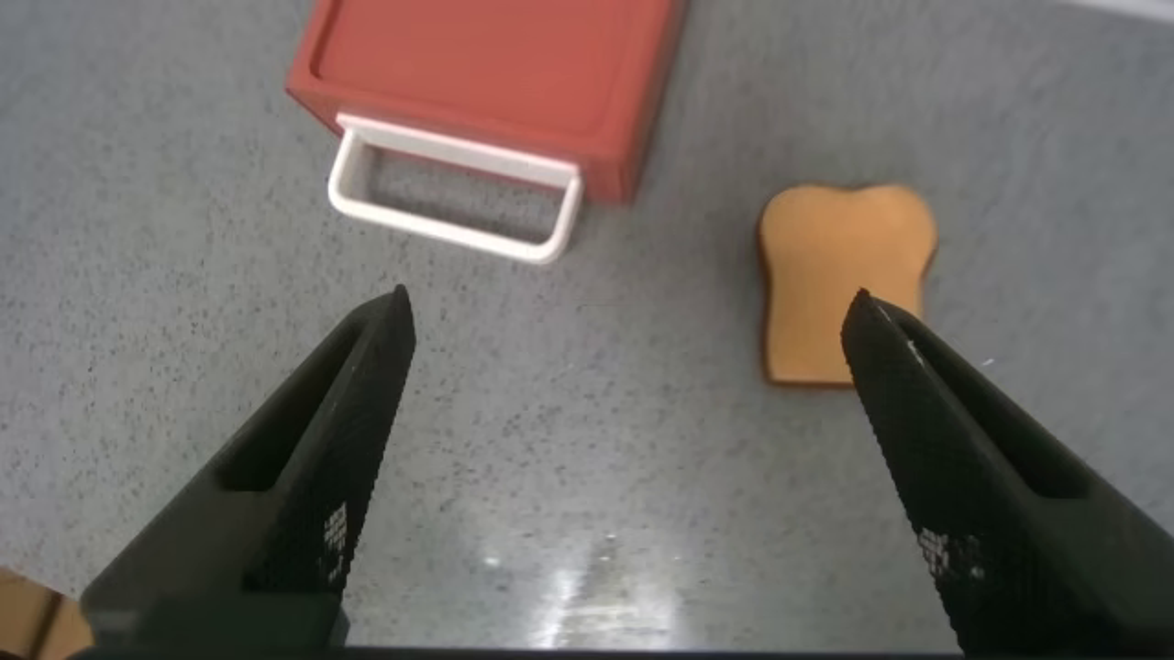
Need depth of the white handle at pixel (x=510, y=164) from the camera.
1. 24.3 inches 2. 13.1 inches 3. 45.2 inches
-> 2.
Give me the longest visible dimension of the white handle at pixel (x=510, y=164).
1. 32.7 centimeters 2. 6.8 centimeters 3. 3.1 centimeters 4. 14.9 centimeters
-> 4.
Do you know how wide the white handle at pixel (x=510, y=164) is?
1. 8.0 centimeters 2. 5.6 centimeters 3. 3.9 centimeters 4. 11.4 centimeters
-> 2.
